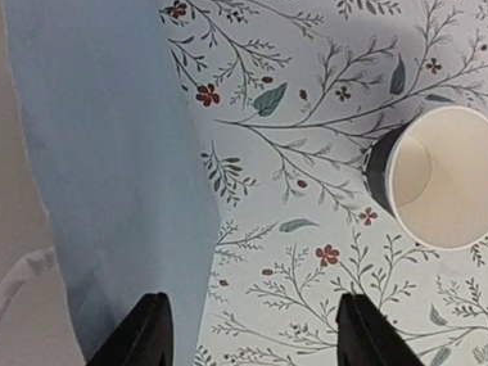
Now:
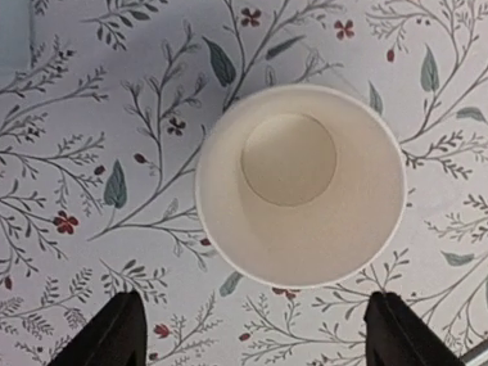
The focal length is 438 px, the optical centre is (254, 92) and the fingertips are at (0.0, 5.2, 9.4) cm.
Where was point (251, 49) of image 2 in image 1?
[421, 84]
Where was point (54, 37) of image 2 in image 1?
out of view
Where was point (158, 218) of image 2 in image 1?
[282, 143]
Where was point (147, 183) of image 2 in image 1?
[294, 114]
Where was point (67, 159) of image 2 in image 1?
[248, 54]
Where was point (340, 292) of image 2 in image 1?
[355, 284]
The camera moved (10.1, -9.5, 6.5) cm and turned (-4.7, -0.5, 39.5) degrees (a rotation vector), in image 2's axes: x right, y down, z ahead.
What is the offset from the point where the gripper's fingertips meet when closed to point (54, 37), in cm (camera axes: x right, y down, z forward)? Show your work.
In image 1: out of view, so can't triangulate
Depth ≈ 28.9 cm
Right of the camera ≈ -14.2 cm
Down from the camera ≈ -3.9 cm
From the fingertips = (right, down, depth) − fingertips = (-14.2, -3.9, 28.9) − (0.0, 5.2, 9.4) = (-14.2, -9.1, 19.5) cm
Between the fingers? no
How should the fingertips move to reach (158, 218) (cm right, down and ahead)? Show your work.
In image 1: (282, 143)
Lens distortion: small
Without the rotation = (282, 143) rotated by (4.7, 0.5, -39.5) degrees = (300, 79)
Disparity in x = 300 − 158 = 142 px
Pixels from centre = 300 − 254 = 46 px
Depth = (focal length × move right − pixels from centre × move ahead) / disparity = (438 × 10.1 − 46 × 6.5) / 142 = (4423.8 − 299) / 142 = 4124.8 / 142 = 29.0 cm
Right of the camera ≈ -6.6 cm
Down from the camera ≈ 8.7 cm
From the fingertips = (right, down, depth) − fingertips = (-6.6, 8.7, 29.0) − (0.0, 5.2, 9.4) = (-6.6, 3.5, 19.6) cm
Between the fingers? no
